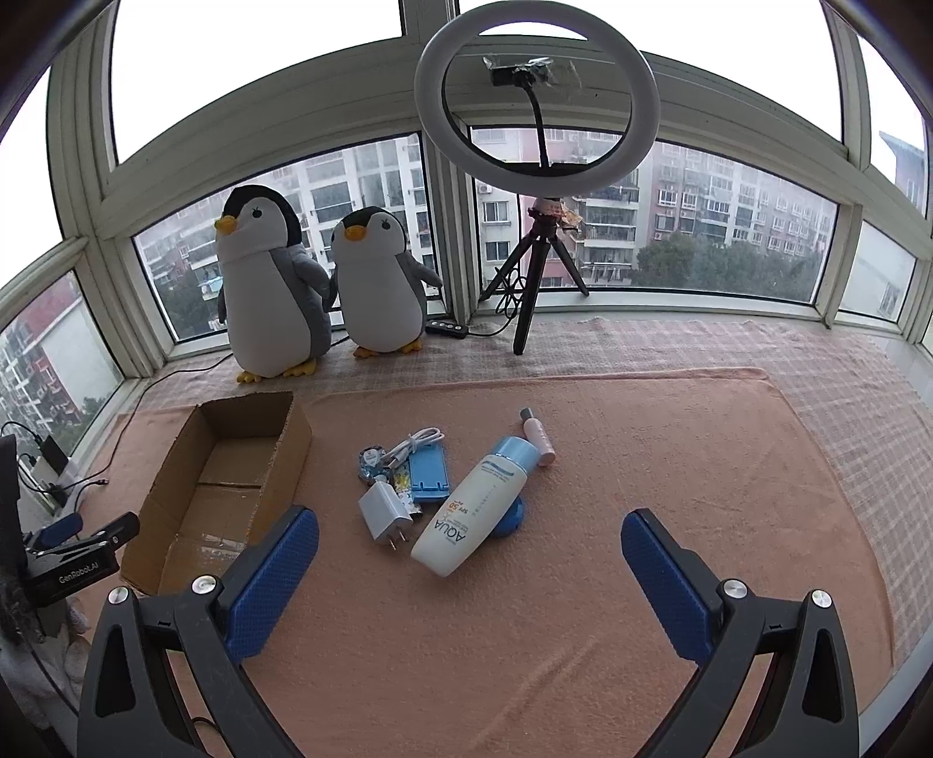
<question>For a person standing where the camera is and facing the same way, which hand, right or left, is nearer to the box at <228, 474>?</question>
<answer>left</answer>
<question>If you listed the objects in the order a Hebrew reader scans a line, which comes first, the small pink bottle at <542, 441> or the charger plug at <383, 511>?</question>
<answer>the small pink bottle</answer>
